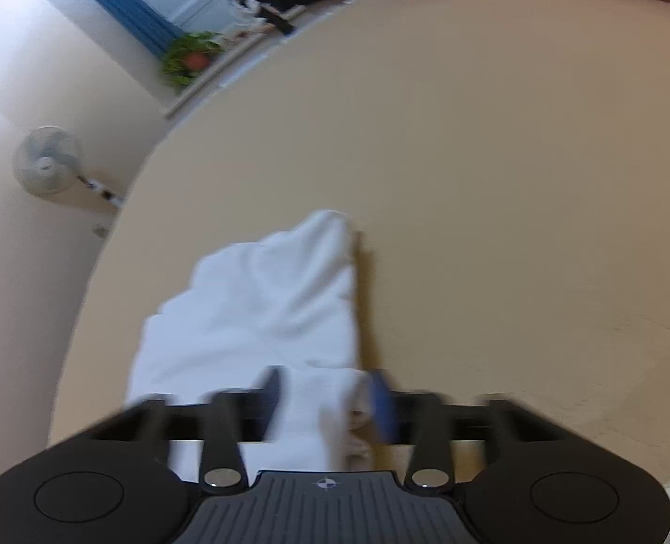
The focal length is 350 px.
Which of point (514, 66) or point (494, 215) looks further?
point (514, 66)

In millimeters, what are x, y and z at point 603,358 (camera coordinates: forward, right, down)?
(159, 158, 47)

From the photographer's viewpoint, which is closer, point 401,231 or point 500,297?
point 500,297

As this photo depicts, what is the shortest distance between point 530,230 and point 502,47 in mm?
352

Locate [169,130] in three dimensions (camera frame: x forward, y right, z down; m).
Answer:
(1.867, -1.001, -0.877)

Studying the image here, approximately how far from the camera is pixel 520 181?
26.1 cm

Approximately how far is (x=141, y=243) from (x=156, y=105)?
4.992ft

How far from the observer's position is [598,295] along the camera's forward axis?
0.179m

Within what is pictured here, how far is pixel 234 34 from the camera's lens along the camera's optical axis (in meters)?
1.811

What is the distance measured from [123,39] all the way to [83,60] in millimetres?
406

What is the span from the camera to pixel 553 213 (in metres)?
0.228

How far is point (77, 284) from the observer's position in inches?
64.09

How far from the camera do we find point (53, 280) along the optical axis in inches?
58.38

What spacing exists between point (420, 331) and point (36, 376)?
5.917 feet

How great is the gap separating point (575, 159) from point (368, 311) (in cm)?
22.3

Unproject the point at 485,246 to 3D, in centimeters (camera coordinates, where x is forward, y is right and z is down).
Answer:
(24.8, 11.2, -2.0)

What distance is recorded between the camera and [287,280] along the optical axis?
263mm

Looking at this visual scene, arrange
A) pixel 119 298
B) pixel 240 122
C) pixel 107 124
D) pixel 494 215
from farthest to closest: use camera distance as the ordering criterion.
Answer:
pixel 107 124, pixel 240 122, pixel 119 298, pixel 494 215

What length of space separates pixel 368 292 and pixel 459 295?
0.075 meters

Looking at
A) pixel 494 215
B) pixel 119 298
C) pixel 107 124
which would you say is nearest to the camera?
pixel 494 215

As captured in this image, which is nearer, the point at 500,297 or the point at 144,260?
the point at 500,297

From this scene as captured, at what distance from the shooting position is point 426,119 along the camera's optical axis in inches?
15.00

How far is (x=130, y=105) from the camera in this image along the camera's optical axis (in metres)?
1.672
